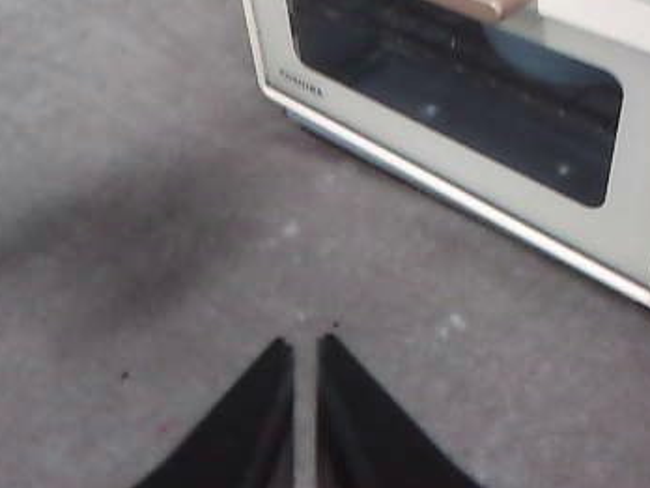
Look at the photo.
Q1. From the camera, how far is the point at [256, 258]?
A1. 52.5 cm

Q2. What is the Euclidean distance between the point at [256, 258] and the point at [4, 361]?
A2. 15.7 cm

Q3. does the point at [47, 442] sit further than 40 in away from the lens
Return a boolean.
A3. false

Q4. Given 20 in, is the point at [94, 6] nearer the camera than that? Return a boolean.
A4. false

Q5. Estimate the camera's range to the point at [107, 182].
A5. 58.3 cm

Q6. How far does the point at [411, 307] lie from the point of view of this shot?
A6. 49.0 cm

